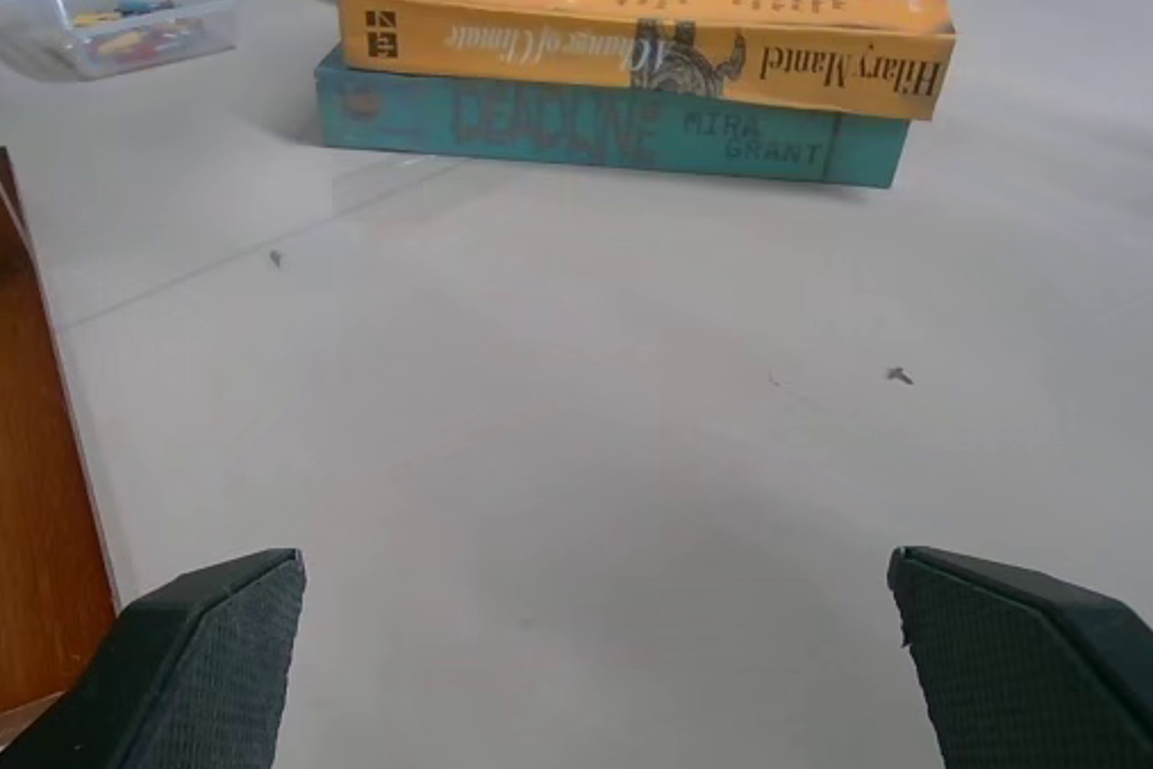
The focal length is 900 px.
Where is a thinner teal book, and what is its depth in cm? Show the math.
Location: (606, 128)
Opposite edges: (318, 94), (895, 170)
Size in pixels = sqrt((895 - 318)**2 + (170 - 94)**2) = 582 px
Physical size ~ 23.3 cm
Distance = focal length * physical size / size in pixels = 900 * 23.3 / 582 = 36.0 cm
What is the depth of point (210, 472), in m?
0.231
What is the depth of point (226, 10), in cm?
46.2
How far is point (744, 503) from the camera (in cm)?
22.2
